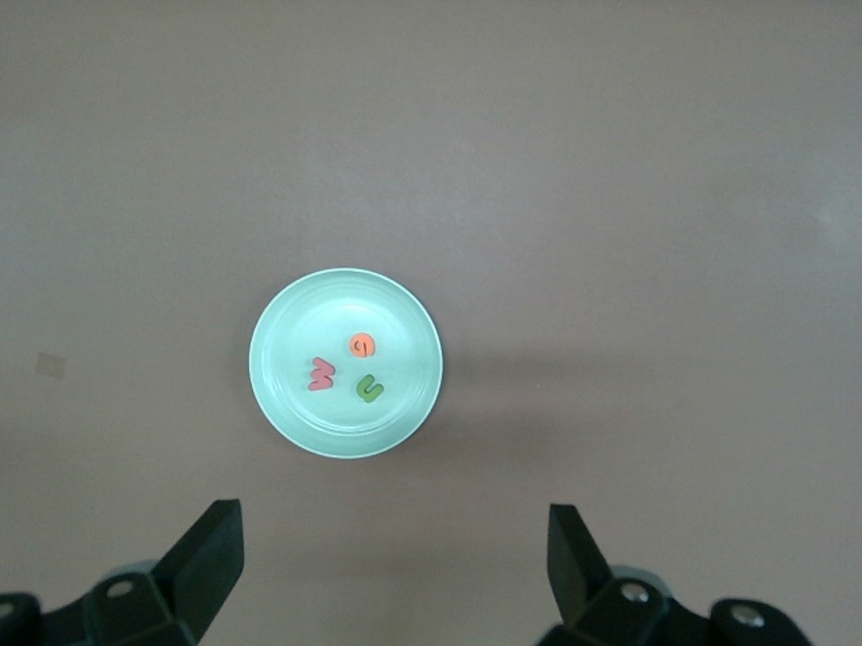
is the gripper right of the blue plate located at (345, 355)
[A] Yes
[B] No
A

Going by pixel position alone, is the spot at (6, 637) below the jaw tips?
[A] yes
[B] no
A

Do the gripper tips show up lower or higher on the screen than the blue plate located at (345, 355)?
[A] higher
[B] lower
B

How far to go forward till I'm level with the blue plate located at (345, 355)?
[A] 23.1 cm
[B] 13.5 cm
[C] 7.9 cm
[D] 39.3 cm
D

